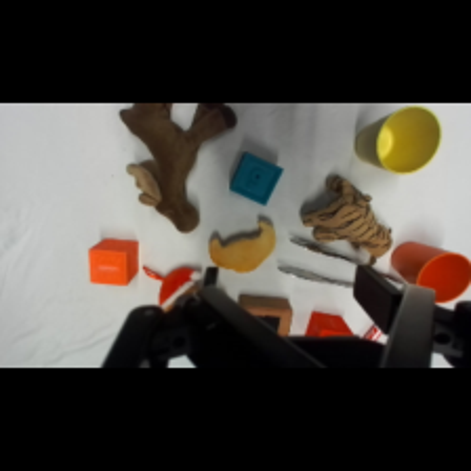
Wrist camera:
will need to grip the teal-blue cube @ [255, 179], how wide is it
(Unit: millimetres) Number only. 55
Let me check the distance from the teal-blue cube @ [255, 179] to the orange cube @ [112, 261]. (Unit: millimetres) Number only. 241
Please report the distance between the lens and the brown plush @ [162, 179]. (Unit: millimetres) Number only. 348
